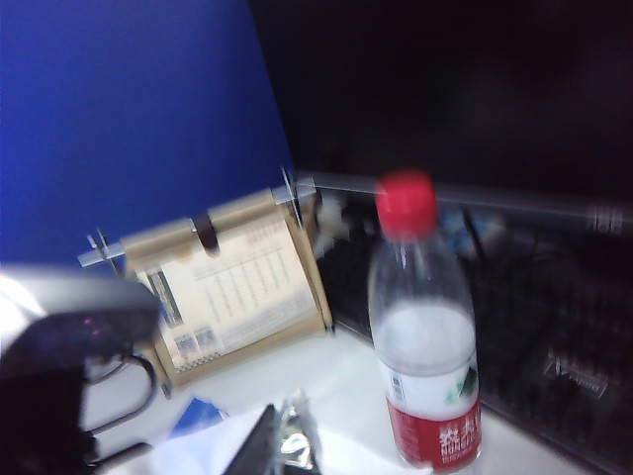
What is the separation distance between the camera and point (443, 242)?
0.253m

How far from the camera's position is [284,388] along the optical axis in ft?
1.465

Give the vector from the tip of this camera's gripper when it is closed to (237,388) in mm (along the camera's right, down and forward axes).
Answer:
(-77, 119, 366)

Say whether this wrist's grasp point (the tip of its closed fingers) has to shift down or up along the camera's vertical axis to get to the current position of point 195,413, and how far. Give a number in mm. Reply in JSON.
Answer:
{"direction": "down", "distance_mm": 96}

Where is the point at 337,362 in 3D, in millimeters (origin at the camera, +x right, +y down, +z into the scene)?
(16, 129, 459)

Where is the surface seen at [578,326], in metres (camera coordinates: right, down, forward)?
(0.207, 0.073, 0.366)

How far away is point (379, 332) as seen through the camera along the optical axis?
0.886 ft

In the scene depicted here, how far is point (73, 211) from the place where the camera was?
60.7cm

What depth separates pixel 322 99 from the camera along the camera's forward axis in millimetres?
439

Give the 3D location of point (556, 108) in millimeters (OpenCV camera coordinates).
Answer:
(161, -88, 311)

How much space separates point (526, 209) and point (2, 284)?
1.119 ft

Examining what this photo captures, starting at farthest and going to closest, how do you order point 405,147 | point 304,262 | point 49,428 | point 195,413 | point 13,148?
1. point 13,148
2. point 304,262
3. point 405,147
4. point 195,413
5. point 49,428

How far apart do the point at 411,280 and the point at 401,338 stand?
0.037 m

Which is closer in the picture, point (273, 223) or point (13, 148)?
point (273, 223)

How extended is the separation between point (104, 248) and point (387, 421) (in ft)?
1.073

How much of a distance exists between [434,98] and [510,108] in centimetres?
6.1

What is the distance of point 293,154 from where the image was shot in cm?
50.9

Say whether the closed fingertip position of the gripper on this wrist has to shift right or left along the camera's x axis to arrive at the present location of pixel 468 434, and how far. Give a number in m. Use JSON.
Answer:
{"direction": "right", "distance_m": 0.103}

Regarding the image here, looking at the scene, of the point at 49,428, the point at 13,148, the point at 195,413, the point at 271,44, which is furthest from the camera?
the point at 13,148

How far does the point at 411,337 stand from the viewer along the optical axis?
0.256 meters

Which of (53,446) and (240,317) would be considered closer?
(53,446)

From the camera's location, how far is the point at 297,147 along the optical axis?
0.498 m

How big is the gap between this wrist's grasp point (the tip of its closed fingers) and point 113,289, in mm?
113

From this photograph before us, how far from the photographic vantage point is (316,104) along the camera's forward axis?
1.469 ft

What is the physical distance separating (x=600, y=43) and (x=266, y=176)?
548 mm

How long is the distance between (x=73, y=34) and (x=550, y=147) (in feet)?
1.809

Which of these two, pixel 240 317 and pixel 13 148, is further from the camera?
pixel 13 148
